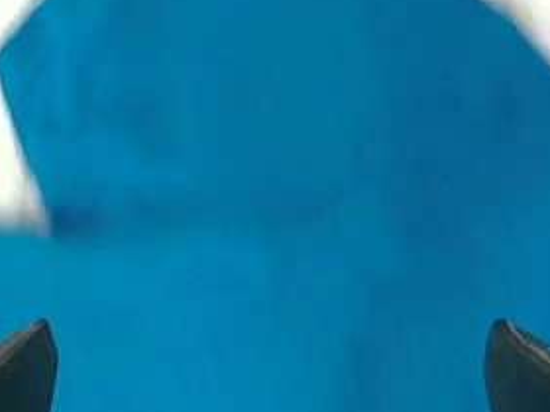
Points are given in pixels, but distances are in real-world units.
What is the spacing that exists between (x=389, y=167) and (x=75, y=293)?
137 millimetres

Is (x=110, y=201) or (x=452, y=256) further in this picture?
(x=110, y=201)

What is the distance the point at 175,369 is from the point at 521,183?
147 millimetres

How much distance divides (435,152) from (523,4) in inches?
2.30

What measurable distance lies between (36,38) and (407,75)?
0.15 m

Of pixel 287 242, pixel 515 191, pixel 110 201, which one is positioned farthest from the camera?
pixel 110 201

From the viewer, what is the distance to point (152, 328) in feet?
0.99

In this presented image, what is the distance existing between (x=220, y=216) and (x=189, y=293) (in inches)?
1.28

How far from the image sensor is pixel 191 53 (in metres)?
0.30

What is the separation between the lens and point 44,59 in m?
0.32

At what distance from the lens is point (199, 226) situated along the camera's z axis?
0.977ft

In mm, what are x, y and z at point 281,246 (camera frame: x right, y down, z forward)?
(3, 15, 288)

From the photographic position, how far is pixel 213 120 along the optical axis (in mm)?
297

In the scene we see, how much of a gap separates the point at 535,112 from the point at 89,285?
0.18 meters

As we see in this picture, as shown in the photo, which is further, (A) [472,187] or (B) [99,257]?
(B) [99,257]

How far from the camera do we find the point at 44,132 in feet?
1.04

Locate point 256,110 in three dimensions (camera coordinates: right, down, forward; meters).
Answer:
(-0.007, -0.036, 0.292)

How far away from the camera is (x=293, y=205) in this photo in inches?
11.29

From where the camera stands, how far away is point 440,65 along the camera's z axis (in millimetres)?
273

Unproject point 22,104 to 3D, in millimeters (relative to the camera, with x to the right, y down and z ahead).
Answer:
(-104, -41, 319)

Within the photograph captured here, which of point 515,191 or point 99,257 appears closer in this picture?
point 515,191

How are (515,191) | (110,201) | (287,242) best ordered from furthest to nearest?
(110,201)
(287,242)
(515,191)

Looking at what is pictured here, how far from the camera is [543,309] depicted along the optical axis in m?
0.26
